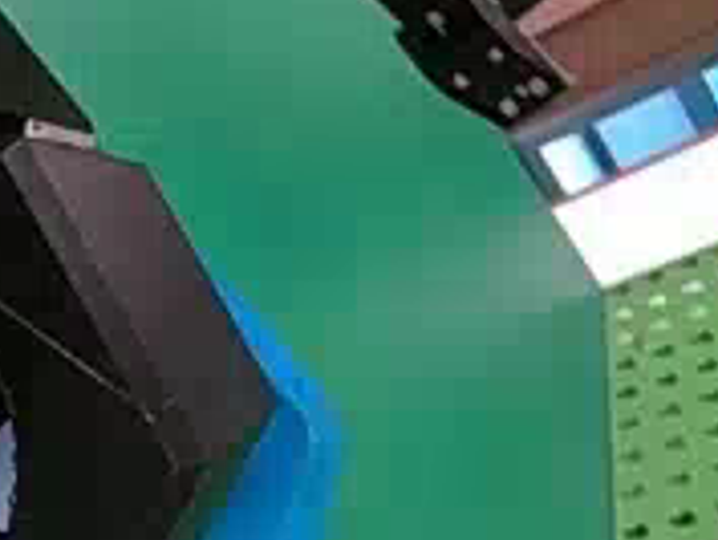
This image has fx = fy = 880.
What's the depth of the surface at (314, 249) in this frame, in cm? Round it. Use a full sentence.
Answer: From the viewpoint of this photo, the surface at (314, 249) is 66 cm away.
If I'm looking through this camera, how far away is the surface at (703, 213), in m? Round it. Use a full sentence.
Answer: The surface at (703, 213) appears at a camera distance of 1.40 m.
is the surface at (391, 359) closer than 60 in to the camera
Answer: yes
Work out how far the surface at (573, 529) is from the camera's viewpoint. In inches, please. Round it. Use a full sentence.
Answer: The surface at (573, 529) is at a depth of 33 in.
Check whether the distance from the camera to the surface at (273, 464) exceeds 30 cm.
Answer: yes
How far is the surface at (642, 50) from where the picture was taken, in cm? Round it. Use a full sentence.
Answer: The surface at (642, 50) is at a depth of 253 cm.
